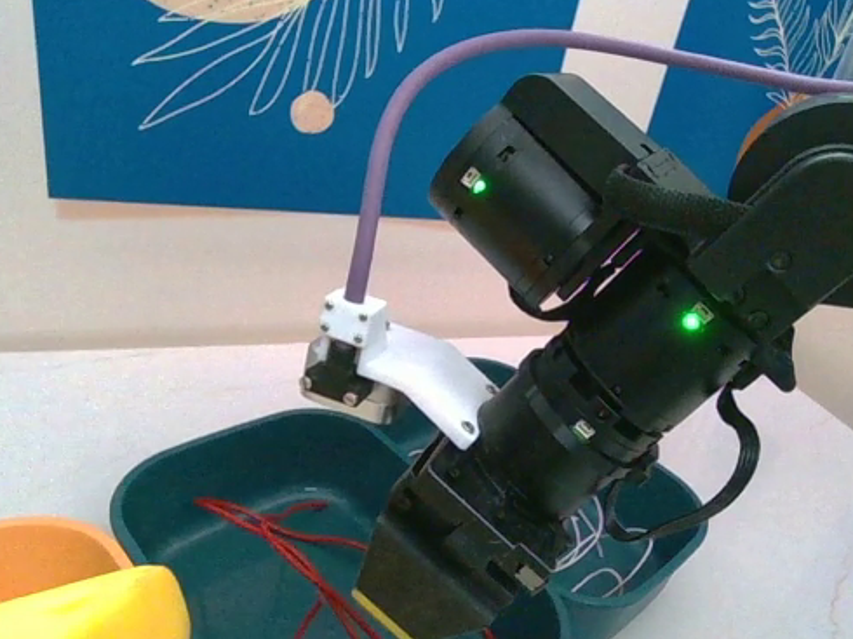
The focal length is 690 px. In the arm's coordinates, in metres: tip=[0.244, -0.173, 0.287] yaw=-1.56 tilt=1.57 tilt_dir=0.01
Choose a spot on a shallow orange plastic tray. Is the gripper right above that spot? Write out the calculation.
Shallow orange plastic tray: at (9, 559)
Going straight down, the gripper lands: below the picture
Error right in the picture ~ -0.203 m
Error up in the picture ~ 0.182 m
Picture right, in the arm's axes = (cos(yaw), sin(yaw)) = (cos(-1.56), sin(-1.56)) = (0.011, -1.000)
Picture up, in the arm's axes = (-sin(yaw), cos(yaw)) = (1.000, 0.011)
Move = error right * picture right + error up * picture up = -0.203 * (0.011, -1.000) + 0.182 * (1.000, 0.011) = (0.180, 0.205) m
New position = tip + move = (0.244, -0.173) + (0.180, 0.205) = (0.424, 0.032) m
Distance to move = sqrt(0.180**2 + 0.205**2) = 0.273 m
Lined up (within 0.02 m)? 0.273 >= 0.02, so no
